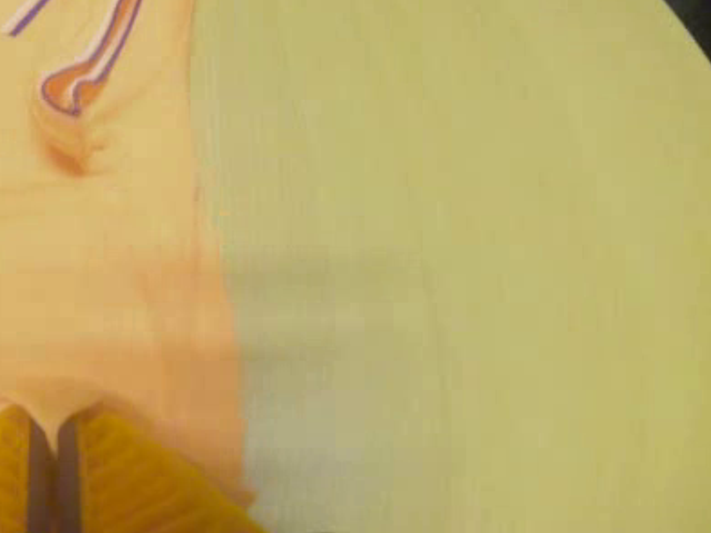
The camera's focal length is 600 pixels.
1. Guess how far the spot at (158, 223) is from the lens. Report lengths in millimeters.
232 millimeters.
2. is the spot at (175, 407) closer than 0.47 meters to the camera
Yes.
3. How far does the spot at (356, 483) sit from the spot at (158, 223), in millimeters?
147 millimeters.
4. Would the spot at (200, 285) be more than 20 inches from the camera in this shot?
No.
